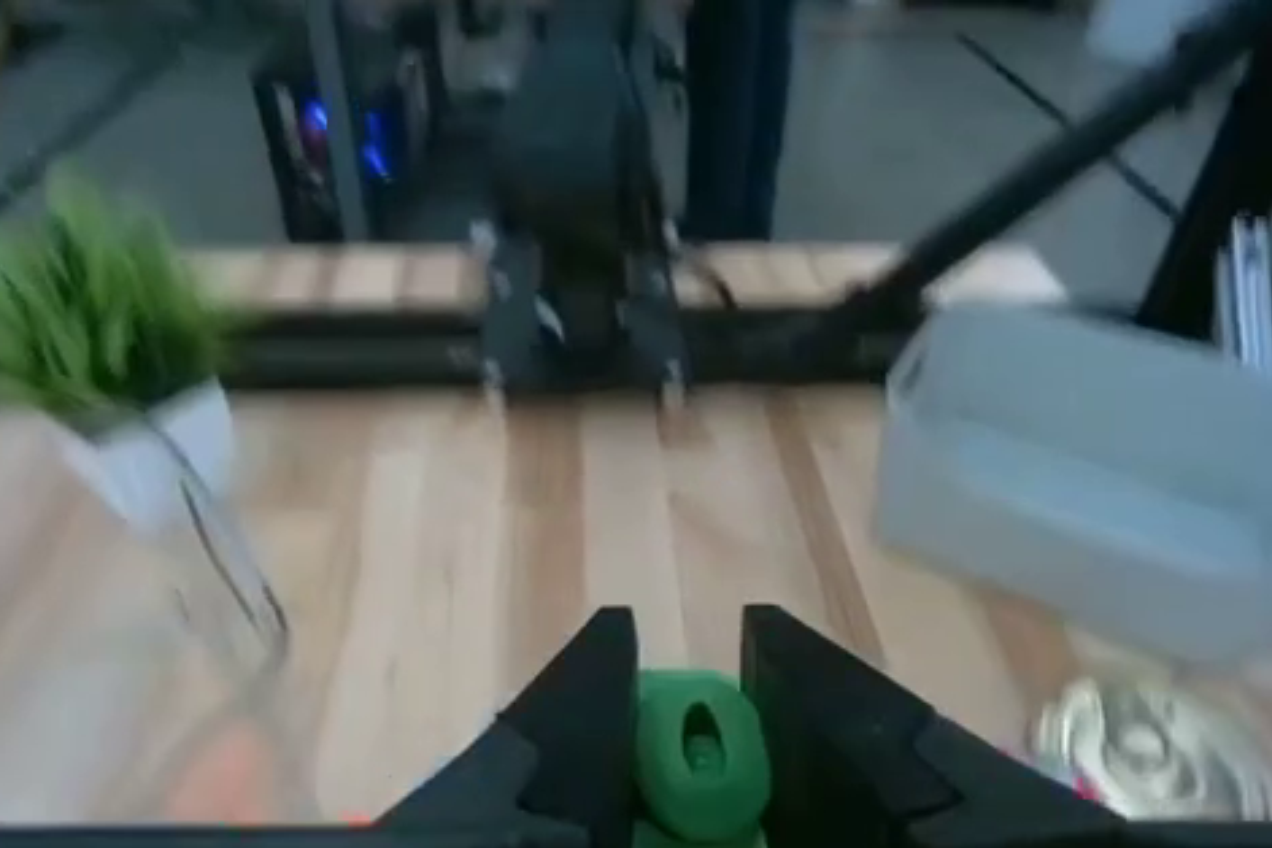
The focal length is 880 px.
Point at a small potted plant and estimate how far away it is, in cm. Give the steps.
Pixel: (87, 347)
Edge pixels: (43, 415), (179, 257)
Span in pixels = sqrt((179 - 43)**2 + (415 - 257)**2) = 208 px
Real span ~ 9.0 cm
Distance = focal length * real span / span in pixels = 880 * 9.0 / 208 = 38.1 cm
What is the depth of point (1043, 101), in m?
3.38
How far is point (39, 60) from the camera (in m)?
3.60
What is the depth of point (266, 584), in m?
0.41
